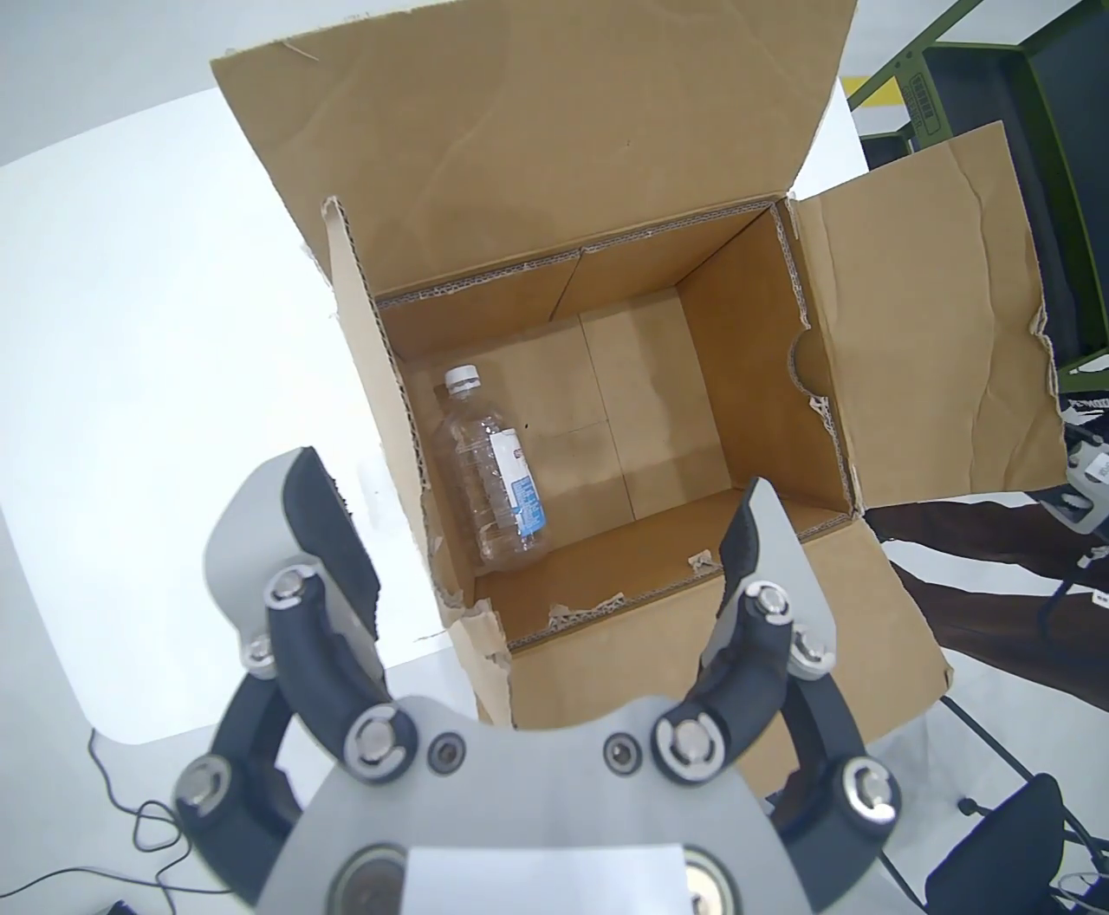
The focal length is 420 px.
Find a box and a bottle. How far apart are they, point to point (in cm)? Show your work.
Box: pixel (552, 195), depth ≈ 22.7 cm
Bottle: pixel (479, 449), depth ≈ 35.2 cm
Offset across the image ≈ 15.0 cm
Depth offset = 35.2 - 22.7 = 12.5 cm
Total distance = sqrt(offset across the image^2 + depth offset^2) = sqrt(15.0^2 + 12.5^2) = 19.5 cm
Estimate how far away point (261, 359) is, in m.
0.387
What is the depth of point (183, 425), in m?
0.379
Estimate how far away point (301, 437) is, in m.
0.395
